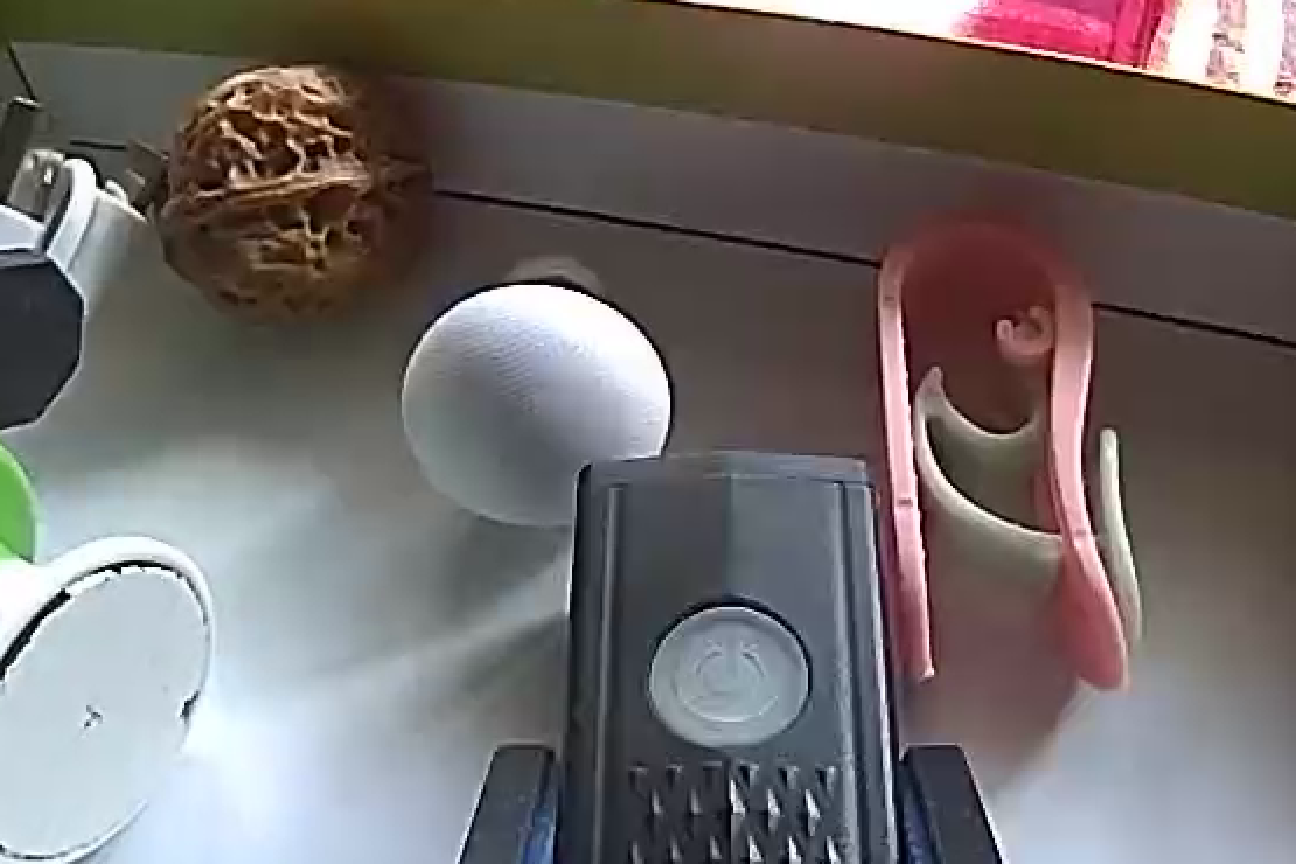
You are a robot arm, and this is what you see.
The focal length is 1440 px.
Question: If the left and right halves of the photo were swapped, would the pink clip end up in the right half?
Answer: no

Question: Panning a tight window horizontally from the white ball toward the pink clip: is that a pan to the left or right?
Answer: right

